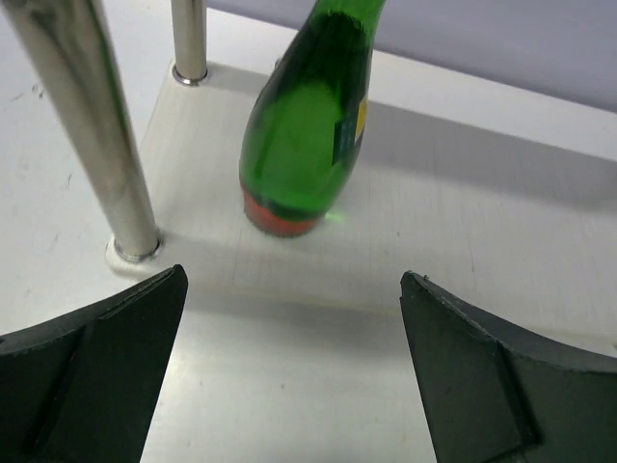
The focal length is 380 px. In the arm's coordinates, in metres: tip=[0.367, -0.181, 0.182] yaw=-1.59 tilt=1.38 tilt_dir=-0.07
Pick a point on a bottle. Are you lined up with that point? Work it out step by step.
Bottle: pixel (305, 129)
Where the gripper would land if lowered straight down: (243, 354)
Gap right in the image ≈ 0.003 m
Gap up in the image ≈ 0.075 m
Image right, in the arm's axes = (cos(yaw), sin(yaw)) = (cos(-1.59), sin(-1.59)) = (-0.019, -1.000)
Image up, in the arm's axes = (-sin(yaw), cos(yaw)) = (1.000, -0.019)
Move = gap right × image right + gap up × image up = 0.003 × (-0.019, -1.000) + 0.075 × (1.000, -0.019) = (0.075, -0.004) m
Goal = tip + move = (0.367, -0.181) + (0.075, -0.004) = (0.442, -0.185) m
Distance to move = √(0.075² + (-0.004)²) = 0.075 m
Lined up (within 0.02 m)? 0.075 ≥ 0.02, so no
